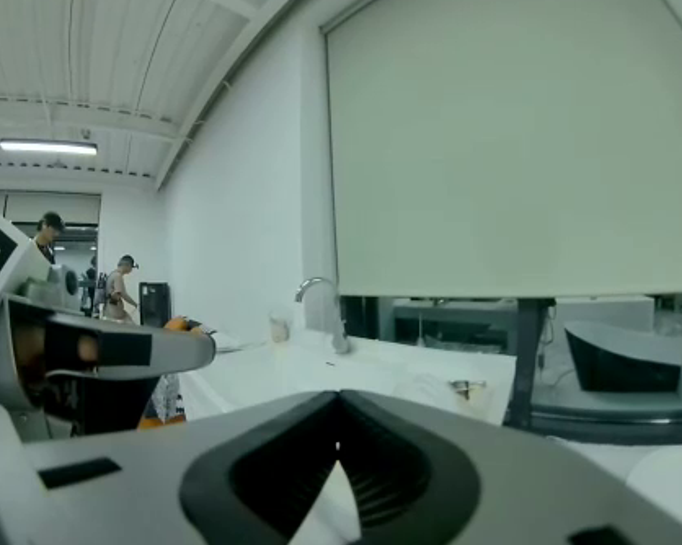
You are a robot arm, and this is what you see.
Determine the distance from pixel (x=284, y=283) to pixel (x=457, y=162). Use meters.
0.860 meters or so.

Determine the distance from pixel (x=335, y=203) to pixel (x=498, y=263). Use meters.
0.742 meters or so.

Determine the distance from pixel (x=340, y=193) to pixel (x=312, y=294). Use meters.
0.480 meters or so.

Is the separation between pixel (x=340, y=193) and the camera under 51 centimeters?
nope

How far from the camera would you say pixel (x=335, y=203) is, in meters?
Somewhere near 1.123 meters.

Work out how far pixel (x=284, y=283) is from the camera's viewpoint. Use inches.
43.6 inches from the camera.

